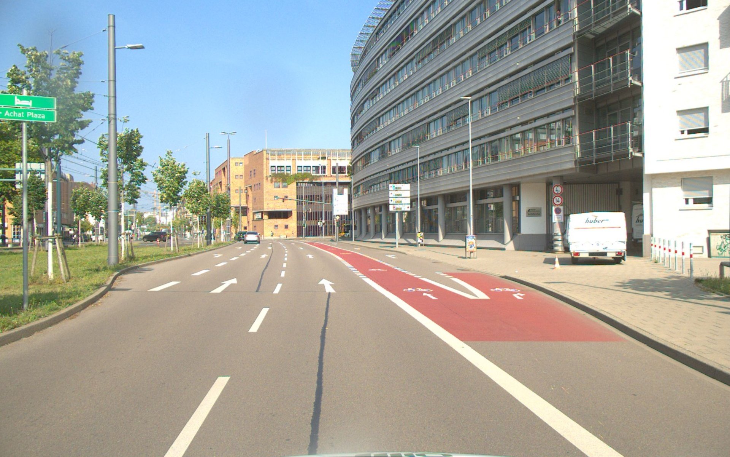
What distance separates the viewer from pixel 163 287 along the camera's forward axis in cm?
1673

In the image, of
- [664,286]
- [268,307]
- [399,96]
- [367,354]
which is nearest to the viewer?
[367,354]

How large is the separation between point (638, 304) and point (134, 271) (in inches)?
718

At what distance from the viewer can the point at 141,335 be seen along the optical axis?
903cm

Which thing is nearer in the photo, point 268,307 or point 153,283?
point 268,307

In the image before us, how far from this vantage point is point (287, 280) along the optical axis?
19801mm

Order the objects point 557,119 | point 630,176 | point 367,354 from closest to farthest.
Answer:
point 367,354, point 557,119, point 630,176

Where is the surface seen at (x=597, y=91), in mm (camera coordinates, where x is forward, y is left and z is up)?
(32745, -12110, 6750)

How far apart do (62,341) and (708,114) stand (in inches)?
1109

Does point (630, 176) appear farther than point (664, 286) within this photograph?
Yes

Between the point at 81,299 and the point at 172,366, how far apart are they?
21.3 ft

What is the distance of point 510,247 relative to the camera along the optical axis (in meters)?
41.5

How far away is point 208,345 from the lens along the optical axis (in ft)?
27.5

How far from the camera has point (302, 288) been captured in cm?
1712

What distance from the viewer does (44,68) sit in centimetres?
1558

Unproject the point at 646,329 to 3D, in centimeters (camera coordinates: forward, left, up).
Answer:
(923, -414, -150)

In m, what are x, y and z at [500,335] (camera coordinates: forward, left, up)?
(9.23, -1.95, -1.58)

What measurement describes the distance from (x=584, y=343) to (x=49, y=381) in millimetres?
6771

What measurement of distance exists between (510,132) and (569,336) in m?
32.2

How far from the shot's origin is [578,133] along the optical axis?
108ft

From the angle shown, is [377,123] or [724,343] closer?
[724,343]

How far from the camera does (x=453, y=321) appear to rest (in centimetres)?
1068

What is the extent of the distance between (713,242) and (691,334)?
2237 cm
